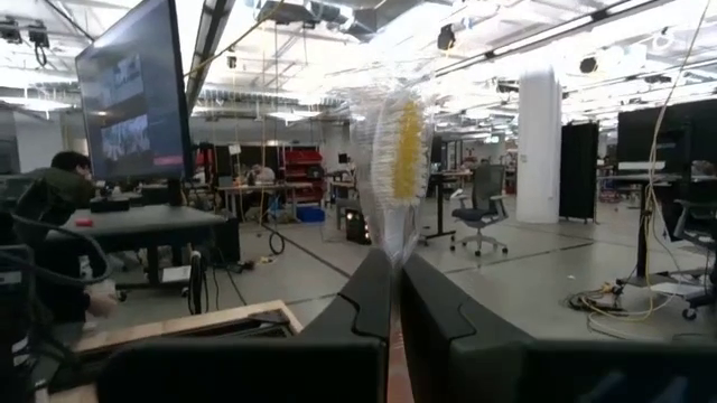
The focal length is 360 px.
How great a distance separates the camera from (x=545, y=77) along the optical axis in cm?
503.3

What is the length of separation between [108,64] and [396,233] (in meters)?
1.242

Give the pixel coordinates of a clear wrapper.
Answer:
(398, 146)

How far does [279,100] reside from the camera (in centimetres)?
544.7

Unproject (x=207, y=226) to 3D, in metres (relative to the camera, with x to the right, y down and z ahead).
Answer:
(-0.429, 0.069, 1.027)

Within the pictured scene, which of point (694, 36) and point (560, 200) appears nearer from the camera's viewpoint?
point (694, 36)

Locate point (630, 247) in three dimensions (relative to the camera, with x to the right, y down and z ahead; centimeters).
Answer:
(329.4, 55.3, 436.8)

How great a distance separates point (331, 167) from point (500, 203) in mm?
2755

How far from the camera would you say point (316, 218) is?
19.845 feet

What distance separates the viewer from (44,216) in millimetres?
602

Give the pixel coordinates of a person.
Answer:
[67, 183]

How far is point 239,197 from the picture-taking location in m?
5.542

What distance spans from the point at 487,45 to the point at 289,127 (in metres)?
3.051

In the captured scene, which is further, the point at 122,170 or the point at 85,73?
the point at 85,73

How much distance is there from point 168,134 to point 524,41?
488.6 centimetres

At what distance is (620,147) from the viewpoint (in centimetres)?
300.3

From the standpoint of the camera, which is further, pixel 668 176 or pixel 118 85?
pixel 668 176

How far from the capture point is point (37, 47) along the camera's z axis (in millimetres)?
4349

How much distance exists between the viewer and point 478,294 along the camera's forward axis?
3.088 meters
